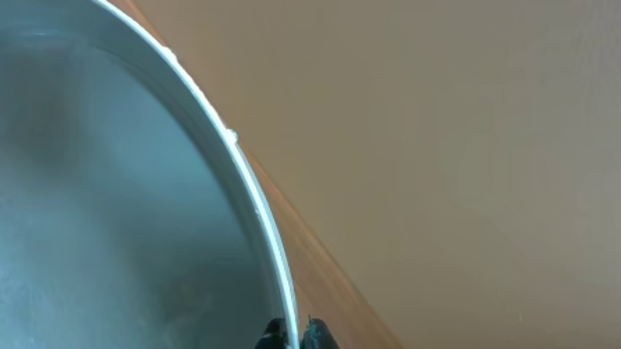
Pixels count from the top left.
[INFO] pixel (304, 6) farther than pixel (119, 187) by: 36.8 cm
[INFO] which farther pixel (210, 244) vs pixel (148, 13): Pixel (148, 13)
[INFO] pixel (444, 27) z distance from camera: 46.4 cm
